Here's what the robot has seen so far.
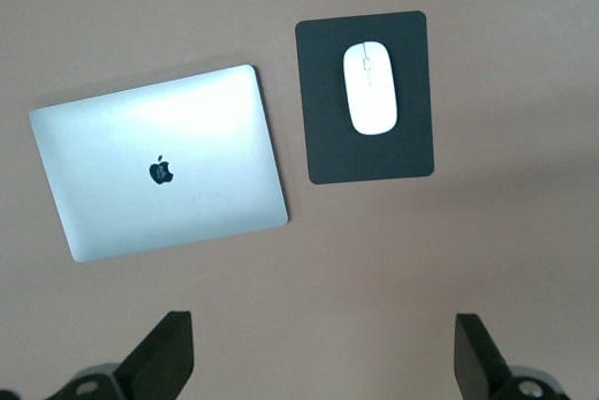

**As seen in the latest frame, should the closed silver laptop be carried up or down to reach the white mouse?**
up

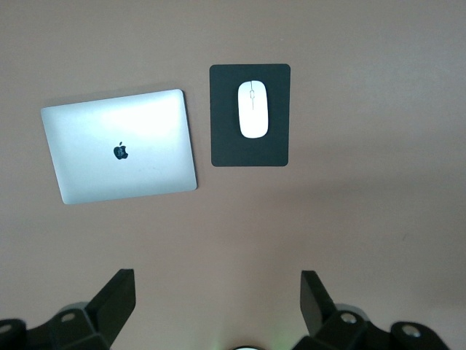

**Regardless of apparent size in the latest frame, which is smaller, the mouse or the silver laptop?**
the mouse

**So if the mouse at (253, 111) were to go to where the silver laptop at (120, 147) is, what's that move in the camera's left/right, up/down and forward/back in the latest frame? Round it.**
11 in left, then 3 in down, then 1 in forward

